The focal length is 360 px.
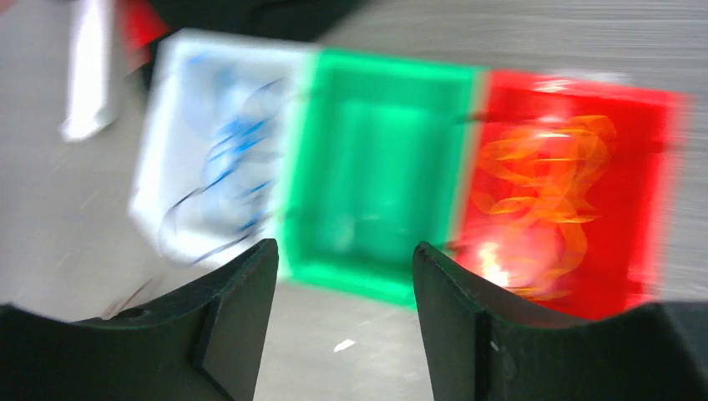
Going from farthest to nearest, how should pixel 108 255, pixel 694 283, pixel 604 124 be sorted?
pixel 108 255
pixel 694 283
pixel 604 124

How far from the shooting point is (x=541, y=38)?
1.013 ft

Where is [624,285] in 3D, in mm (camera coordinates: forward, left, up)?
(228, -176, -51)

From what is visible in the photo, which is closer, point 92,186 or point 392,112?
point 392,112

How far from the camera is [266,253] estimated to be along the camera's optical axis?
5.04 inches

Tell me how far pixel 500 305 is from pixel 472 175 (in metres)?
0.243

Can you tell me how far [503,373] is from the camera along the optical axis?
0.062 m

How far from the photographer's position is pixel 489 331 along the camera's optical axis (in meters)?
0.067

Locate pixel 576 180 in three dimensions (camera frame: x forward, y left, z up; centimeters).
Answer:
(29.0, -18.4, 2.0)

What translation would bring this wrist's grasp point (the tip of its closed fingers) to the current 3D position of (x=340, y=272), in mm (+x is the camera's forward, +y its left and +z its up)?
(137, 4, -36)

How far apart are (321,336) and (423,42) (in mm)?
284

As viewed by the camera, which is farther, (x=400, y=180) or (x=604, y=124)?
(x=400, y=180)

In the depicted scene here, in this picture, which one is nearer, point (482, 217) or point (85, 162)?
point (482, 217)

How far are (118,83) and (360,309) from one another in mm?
345

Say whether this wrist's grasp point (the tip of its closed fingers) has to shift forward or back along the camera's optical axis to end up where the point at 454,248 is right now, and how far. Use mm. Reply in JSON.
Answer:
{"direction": "forward", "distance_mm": 88}

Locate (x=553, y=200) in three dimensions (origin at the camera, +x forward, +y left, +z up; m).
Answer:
(0.294, -0.167, 0.004)

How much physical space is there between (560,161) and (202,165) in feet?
1.038

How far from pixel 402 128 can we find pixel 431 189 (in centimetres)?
6.1

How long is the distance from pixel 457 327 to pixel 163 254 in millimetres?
350

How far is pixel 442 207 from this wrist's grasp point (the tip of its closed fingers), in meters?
0.116

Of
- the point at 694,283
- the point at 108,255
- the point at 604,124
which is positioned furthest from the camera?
the point at 108,255

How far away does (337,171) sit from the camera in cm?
33.2

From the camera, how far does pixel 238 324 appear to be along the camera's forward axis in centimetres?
9.7

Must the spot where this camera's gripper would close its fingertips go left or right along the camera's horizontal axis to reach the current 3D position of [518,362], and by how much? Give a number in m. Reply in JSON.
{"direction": "right", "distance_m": 0.029}

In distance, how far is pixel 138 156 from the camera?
37.4 cm

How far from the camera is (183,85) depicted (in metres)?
0.295

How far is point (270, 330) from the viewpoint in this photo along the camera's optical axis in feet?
1.113
